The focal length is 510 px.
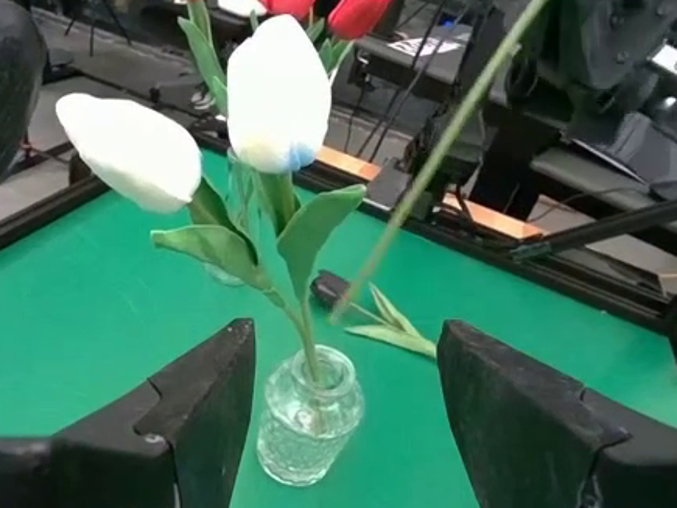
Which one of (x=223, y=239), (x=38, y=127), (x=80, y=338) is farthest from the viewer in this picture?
(x=38, y=127)

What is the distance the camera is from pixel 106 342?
1.394 ft

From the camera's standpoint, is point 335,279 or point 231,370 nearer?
point 231,370

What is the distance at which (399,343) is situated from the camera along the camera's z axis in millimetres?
528

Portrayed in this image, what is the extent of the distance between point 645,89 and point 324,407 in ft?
0.843

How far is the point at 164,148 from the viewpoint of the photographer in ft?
0.490

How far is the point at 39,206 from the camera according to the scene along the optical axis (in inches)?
20.78

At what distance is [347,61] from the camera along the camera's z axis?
108.9 cm

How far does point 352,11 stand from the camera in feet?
1.177

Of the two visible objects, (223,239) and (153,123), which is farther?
(223,239)

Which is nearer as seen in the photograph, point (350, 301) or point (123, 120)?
point (123, 120)

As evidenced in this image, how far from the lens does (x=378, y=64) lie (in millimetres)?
1026

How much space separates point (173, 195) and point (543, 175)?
2.883ft

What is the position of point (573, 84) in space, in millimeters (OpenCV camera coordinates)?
(129, -94, 293)

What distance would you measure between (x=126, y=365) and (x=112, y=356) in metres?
0.016

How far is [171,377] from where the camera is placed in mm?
75

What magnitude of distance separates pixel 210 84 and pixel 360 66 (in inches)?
29.22

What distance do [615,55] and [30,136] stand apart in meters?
2.540

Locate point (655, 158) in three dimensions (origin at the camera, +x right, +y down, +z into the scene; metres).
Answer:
(0.614, -0.186, 1.037)

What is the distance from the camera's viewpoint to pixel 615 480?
0.057 m

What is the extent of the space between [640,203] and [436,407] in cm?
59.0

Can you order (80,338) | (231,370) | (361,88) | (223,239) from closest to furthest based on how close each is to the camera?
(231,370)
(223,239)
(80,338)
(361,88)

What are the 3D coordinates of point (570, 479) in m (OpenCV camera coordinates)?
(0.028, 0.028, 0.064)
